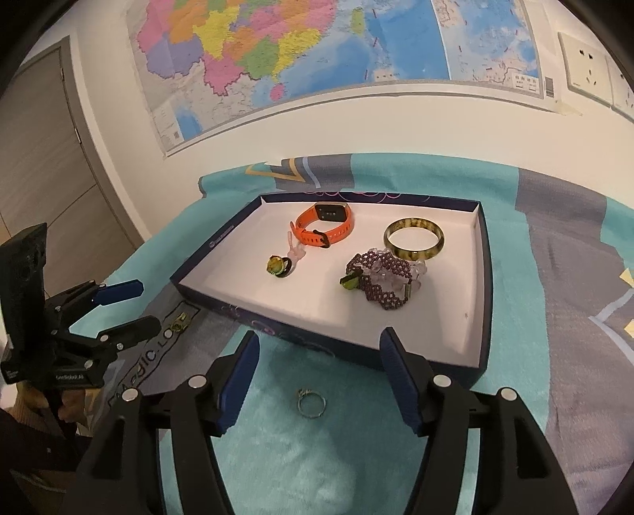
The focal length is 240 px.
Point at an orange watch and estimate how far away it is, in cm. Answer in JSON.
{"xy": [329, 211], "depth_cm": 28.4}
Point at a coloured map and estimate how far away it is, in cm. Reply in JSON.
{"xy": [247, 74], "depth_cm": 31.9}
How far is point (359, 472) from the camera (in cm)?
10.2
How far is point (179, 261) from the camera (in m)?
0.331
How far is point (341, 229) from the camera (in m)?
0.251
